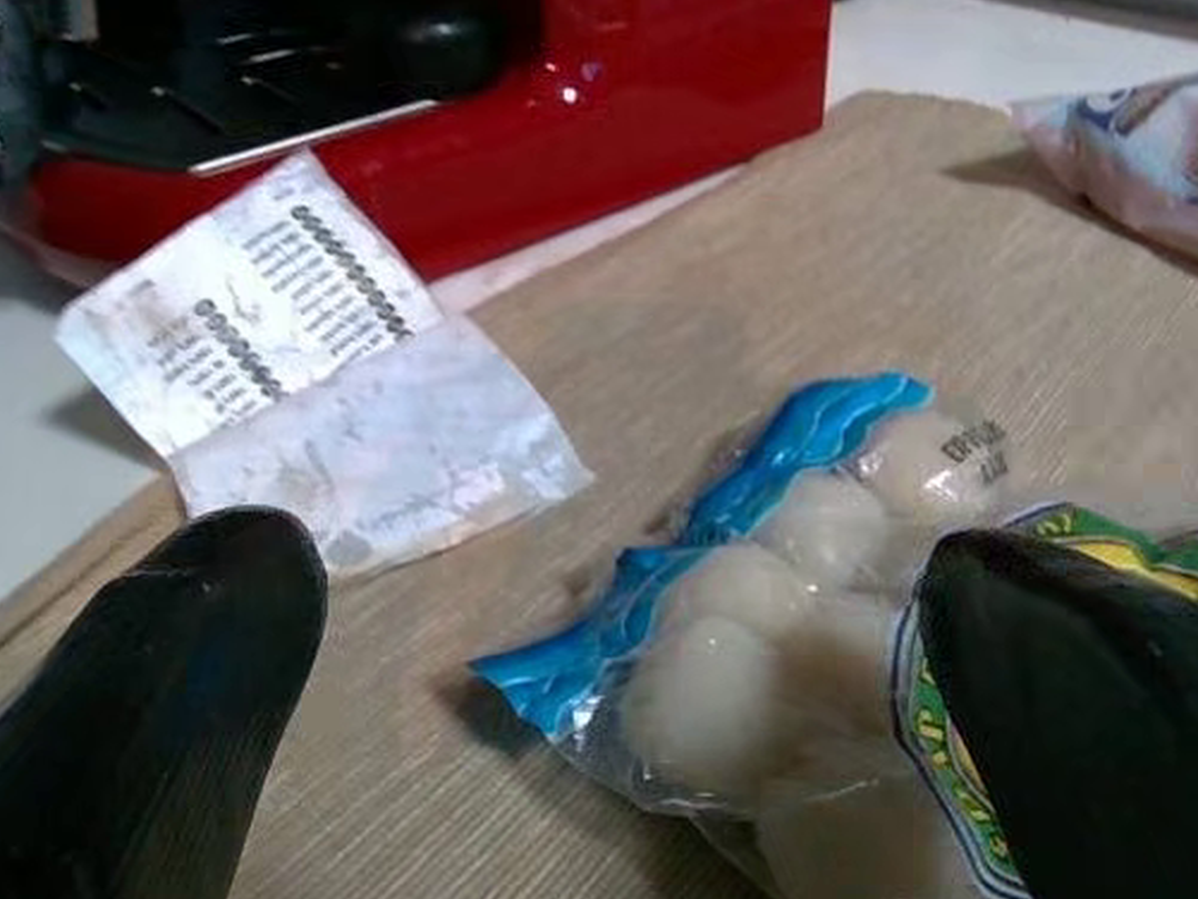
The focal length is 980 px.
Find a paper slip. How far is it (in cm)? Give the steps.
Location: (278, 285)
Opposite edges: (111, 404), (375, 232)
Size in the image = sqrt((375 - 111)**2 + (404 - 232)**2) = 315 px
Physical size ~ 7.2 cm
Distance = focal length * physical size / size in the image = 980 * 7.2 / 315 = 22.4 cm
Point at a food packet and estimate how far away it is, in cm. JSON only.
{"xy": [1182, 158], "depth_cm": 24.6}
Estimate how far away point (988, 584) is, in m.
0.09
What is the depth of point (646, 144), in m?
0.28
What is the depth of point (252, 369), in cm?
21.7
